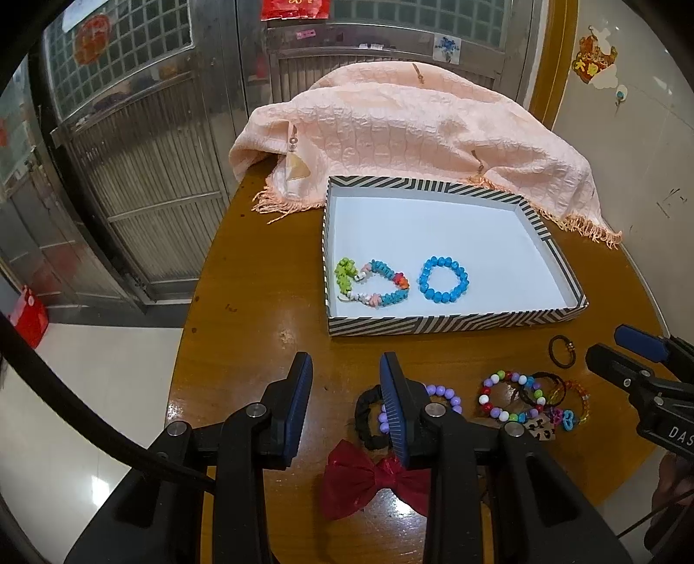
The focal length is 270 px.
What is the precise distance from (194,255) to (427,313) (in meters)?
1.050

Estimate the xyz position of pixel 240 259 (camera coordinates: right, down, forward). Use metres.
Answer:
(-0.131, -0.039, 0.307)

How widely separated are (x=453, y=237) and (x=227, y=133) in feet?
2.208

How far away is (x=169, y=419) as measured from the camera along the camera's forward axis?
192mm

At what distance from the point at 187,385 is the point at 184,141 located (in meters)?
0.744

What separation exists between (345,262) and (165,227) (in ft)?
3.069

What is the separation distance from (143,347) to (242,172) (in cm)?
113.6

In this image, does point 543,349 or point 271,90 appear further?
point 271,90

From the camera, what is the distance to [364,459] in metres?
0.172

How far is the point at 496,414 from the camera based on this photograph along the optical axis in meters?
0.187

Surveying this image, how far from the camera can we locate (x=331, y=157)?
41.2 centimetres

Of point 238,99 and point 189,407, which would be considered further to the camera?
point 238,99

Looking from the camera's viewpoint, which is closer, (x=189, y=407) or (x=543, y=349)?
(x=189, y=407)

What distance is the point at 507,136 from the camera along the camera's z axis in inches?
14.18

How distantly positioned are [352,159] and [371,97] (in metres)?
0.120

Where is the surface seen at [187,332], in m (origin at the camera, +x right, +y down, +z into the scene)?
(-0.172, 0.044, 0.247)

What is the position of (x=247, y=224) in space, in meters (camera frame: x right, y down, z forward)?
(-0.140, -0.092, 0.345)

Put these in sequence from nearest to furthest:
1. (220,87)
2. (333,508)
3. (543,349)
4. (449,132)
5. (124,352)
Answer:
(333,508), (543,349), (449,132), (220,87), (124,352)

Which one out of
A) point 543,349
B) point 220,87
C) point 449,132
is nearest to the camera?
point 543,349

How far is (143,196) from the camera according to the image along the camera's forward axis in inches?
28.41

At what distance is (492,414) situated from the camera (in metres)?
0.189

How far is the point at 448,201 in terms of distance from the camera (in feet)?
1.242

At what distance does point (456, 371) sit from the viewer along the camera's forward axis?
230 millimetres
